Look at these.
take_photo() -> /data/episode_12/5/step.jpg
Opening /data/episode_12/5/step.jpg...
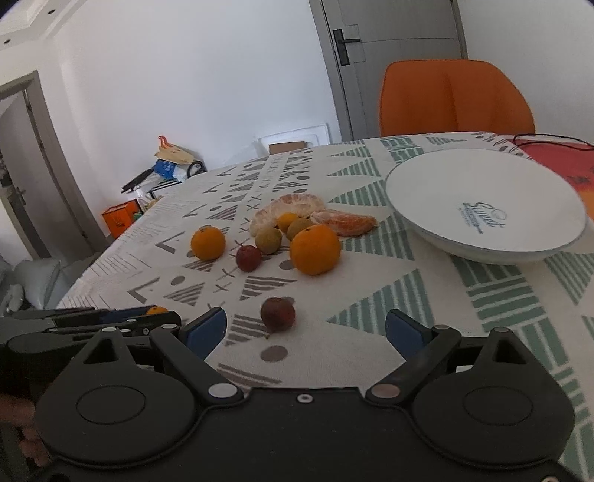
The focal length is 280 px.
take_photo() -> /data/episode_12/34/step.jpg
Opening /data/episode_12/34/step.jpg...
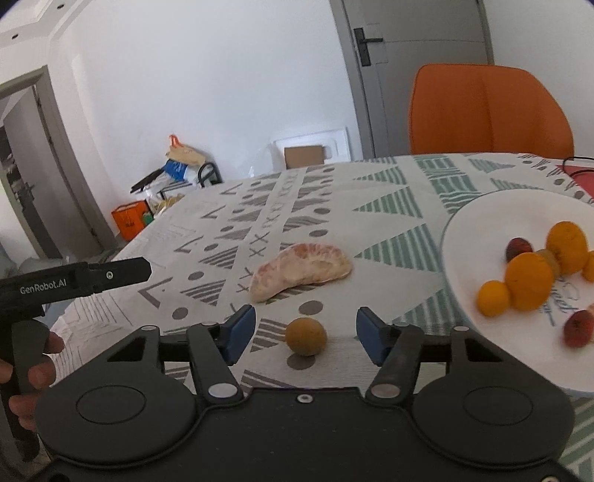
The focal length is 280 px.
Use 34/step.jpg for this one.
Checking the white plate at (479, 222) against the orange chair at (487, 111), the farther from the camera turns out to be the orange chair.
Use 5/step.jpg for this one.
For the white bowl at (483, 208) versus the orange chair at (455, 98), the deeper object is the orange chair.
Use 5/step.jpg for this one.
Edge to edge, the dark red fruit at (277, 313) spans 25 millimetres.
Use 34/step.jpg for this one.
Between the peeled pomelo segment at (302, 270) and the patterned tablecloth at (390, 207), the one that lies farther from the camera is the patterned tablecloth.
